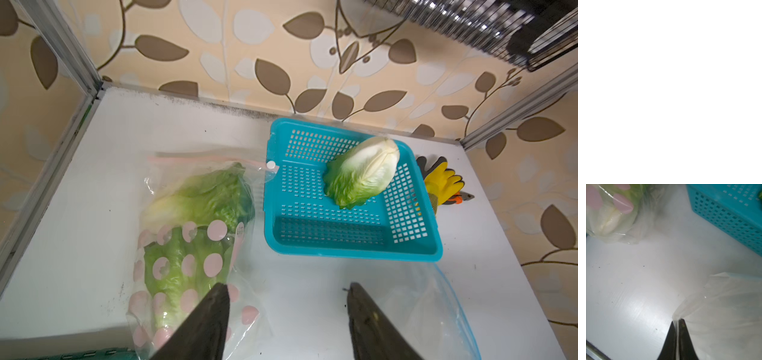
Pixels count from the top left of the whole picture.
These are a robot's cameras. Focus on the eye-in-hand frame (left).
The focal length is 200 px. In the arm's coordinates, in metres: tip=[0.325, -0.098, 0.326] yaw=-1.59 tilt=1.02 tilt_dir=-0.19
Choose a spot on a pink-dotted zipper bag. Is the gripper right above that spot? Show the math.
Pink-dotted zipper bag: pixel (187, 249)
Spot straight below the gripper: (238, 301)
Offset right in the image ≈ -0.082 m
Offset up in the image ≈ 0.053 m
Image right, in the arm's axes = (cos(yaw), sin(yaw)) = (cos(-1.59), sin(-1.59)) = (-0.019, -1.000)
Image up, in the arm's axes = (-sin(yaw), cos(yaw)) = (1.000, -0.019)
Move = offset right * image right + offset up * image up = -0.082 * (-0.019, -1.000) + 0.053 * (1.000, -0.019) = (0.055, 0.081) m
New position = tip + move = (0.325, -0.098) + (0.055, 0.081) = (0.380, -0.017) m
Length of the move = sqrt(0.055^2 + 0.081^2) = 0.098 m
Lined up (within 0.02 m)? 0.098 >= 0.02, so no
